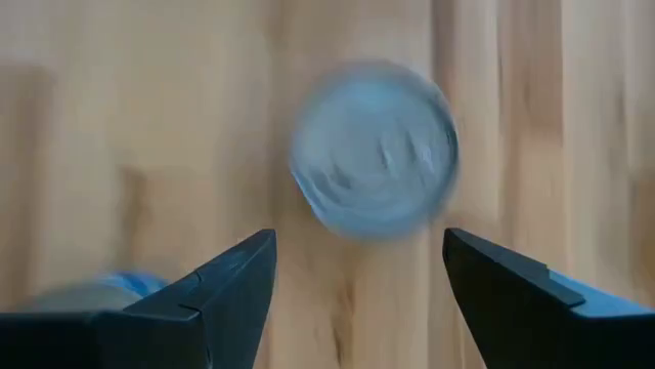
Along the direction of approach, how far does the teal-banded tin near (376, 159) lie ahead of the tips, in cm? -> 6.5 centimeters
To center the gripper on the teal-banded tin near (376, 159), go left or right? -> right
